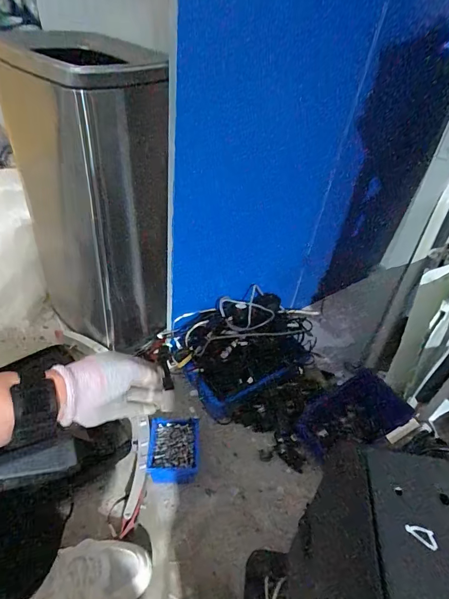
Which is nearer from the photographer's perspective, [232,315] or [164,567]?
[164,567]

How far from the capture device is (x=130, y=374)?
391mm

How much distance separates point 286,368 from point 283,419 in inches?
4.58

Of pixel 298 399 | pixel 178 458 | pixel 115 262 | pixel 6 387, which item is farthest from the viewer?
pixel 115 262

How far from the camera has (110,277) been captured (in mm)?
1101

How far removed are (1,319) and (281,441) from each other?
800 millimetres

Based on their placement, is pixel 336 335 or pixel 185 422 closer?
pixel 185 422

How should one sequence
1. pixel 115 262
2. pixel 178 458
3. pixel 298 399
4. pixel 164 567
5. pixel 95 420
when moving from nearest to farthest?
pixel 95 420
pixel 164 567
pixel 178 458
pixel 298 399
pixel 115 262

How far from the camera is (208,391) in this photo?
89.3cm

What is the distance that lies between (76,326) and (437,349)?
939mm

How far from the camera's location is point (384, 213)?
3.299 feet

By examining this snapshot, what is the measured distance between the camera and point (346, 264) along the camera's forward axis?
3.709 feet

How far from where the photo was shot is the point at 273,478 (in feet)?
2.67

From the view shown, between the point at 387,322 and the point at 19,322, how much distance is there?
3.162ft

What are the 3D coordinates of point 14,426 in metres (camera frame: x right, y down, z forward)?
(-0.185, 0.112, 0.332)

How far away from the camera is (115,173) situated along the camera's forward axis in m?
0.90

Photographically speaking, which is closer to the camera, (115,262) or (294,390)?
(294,390)

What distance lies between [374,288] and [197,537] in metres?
0.78

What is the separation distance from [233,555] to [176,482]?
0.553 ft

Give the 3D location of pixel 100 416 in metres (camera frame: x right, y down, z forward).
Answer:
(-0.133, 0.126, 0.406)

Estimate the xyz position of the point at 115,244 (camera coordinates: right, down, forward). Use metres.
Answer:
(-0.305, -0.153, 1.053)

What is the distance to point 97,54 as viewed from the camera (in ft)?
2.33

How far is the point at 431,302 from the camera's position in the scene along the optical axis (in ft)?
2.39
